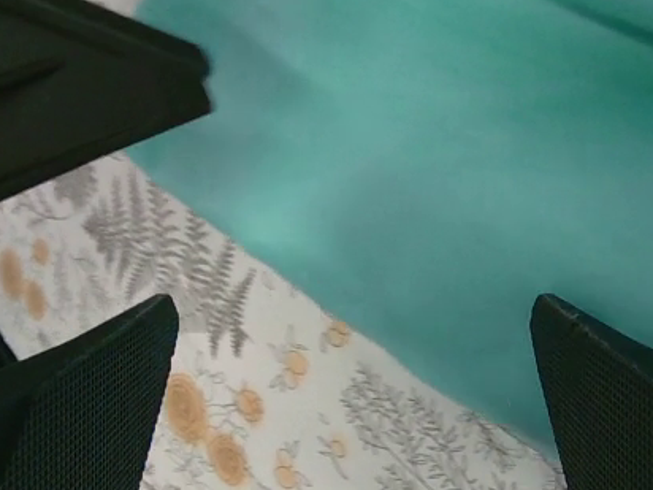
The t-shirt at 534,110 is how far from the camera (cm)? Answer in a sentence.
The depth of the t-shirt at 534,110 is 18.7 cm.
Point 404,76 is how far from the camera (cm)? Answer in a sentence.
The camera sees point 404,76 at a depth of 21.0 cm.
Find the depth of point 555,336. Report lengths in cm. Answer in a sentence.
From where the picture was taken, point 555,336 is about 12.9 cm away.
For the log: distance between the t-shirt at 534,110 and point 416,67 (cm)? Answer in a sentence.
Measured point to point, the t-shirt at 534,110 and point 416,67 are 4.3 cm apart.
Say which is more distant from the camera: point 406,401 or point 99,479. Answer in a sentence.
Of the two, point 406,401 and point 99,479, the farther is point 406,401.
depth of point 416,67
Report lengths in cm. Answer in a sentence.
From the viewpoint of this photo, point 416,67 is 20.7 cm away.
